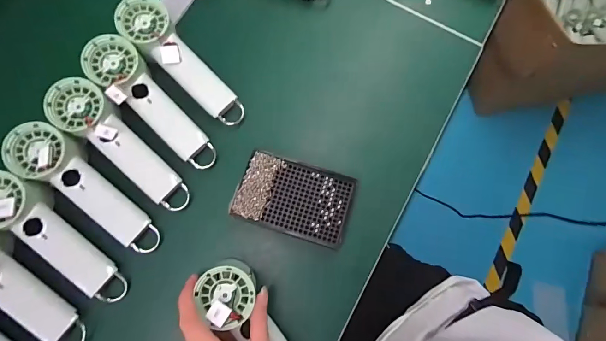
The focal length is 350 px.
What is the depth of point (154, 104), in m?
0.428
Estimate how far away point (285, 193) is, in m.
0.431
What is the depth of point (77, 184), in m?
0.413
